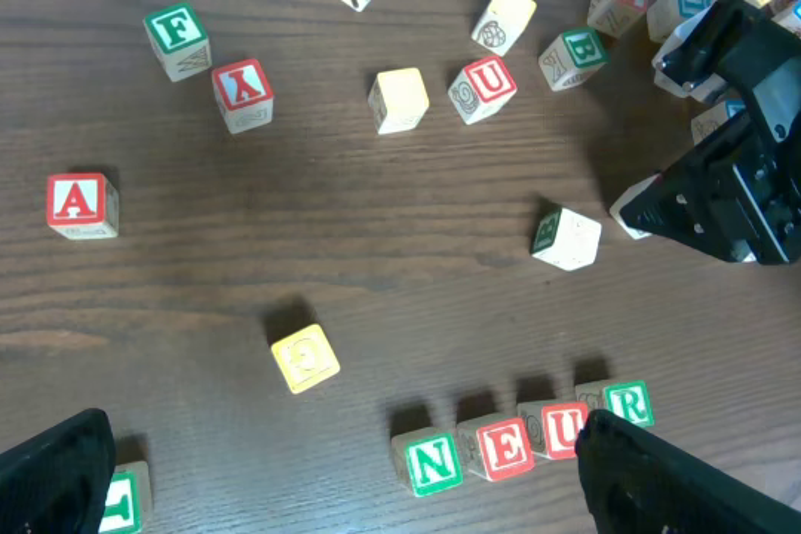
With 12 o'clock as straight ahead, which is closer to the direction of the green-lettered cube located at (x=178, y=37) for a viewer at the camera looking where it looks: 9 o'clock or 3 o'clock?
9 o'clock.
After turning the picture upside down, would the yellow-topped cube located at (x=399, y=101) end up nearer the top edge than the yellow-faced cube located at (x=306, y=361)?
No.
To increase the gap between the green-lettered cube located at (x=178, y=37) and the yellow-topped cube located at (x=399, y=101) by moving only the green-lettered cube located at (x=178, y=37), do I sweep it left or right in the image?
Left.
